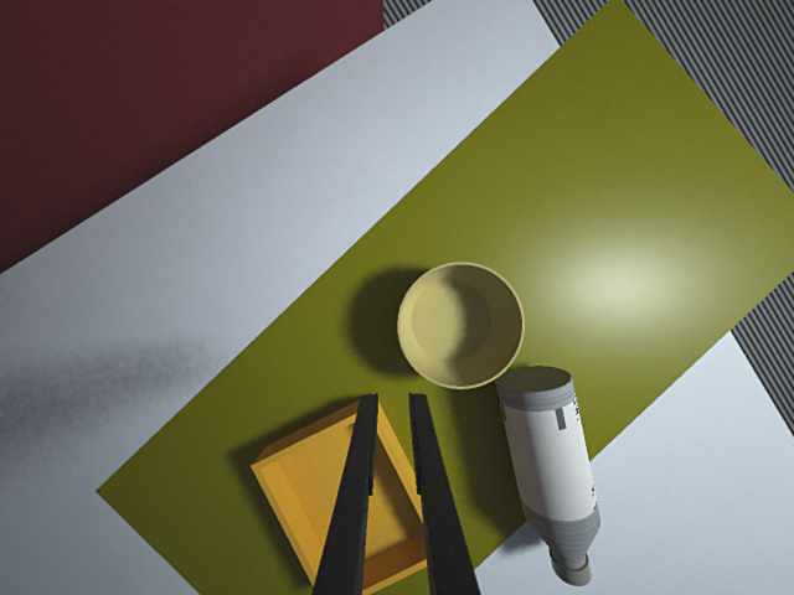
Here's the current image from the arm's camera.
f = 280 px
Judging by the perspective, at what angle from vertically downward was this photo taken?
~1°
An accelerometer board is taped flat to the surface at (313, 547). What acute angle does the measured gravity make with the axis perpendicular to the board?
~89°
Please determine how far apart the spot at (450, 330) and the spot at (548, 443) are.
~114 millimeters
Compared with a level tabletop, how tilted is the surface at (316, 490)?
~0°
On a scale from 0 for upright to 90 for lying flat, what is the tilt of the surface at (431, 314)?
~90°
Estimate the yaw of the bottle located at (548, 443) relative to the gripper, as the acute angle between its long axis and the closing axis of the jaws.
~78°
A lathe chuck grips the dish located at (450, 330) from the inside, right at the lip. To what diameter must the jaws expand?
~98 millimeters
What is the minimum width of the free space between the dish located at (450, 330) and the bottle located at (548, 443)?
~13 millimeters
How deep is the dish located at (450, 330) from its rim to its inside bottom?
~39 millimeters
